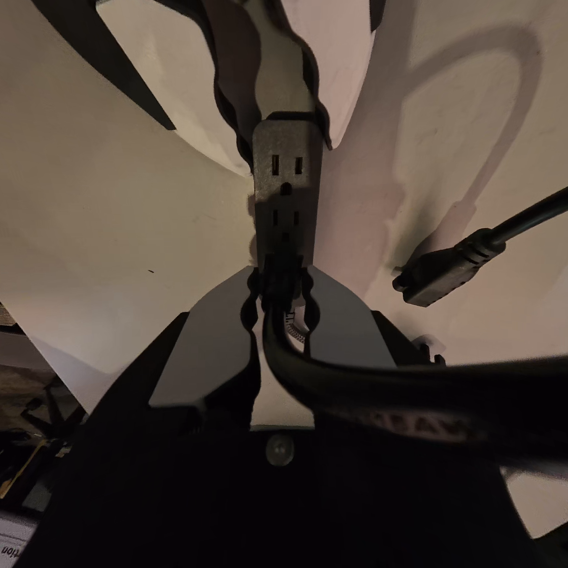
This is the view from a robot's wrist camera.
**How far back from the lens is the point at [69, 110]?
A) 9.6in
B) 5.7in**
B

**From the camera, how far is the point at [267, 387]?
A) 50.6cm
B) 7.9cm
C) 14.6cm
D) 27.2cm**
D

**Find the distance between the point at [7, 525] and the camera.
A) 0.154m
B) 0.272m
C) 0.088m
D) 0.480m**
D

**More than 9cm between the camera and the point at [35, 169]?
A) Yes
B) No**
A

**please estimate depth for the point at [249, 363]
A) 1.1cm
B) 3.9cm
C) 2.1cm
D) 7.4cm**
D

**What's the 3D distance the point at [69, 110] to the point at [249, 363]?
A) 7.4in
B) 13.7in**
A

